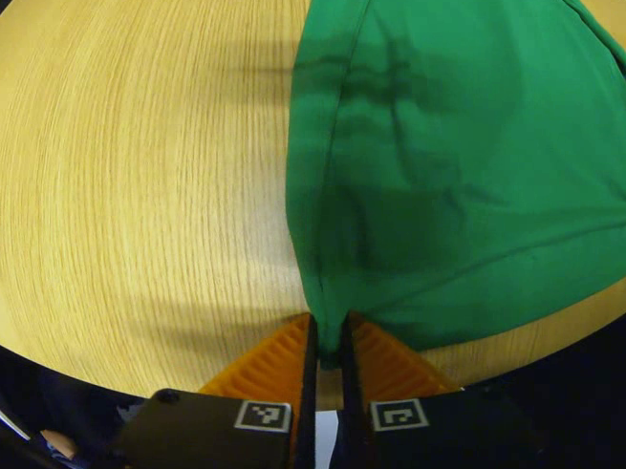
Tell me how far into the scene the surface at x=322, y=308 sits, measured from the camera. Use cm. 14.9 centimeters
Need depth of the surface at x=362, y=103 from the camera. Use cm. 13.9 centimeters
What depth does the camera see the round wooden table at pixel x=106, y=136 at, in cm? 14.2 centimeters
